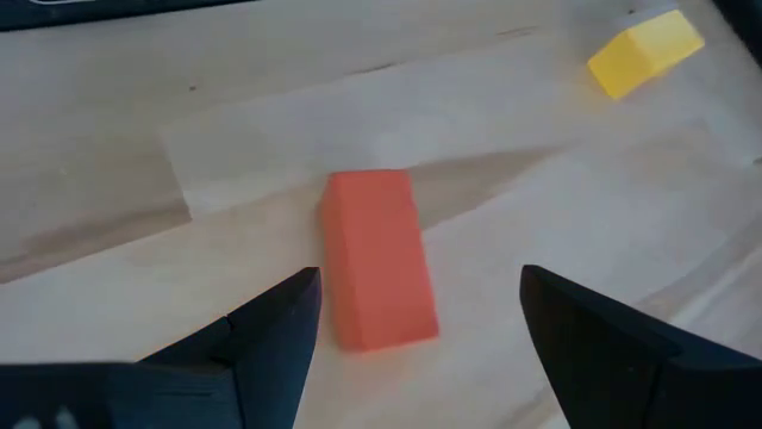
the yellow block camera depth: 9 in
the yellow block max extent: 3 in
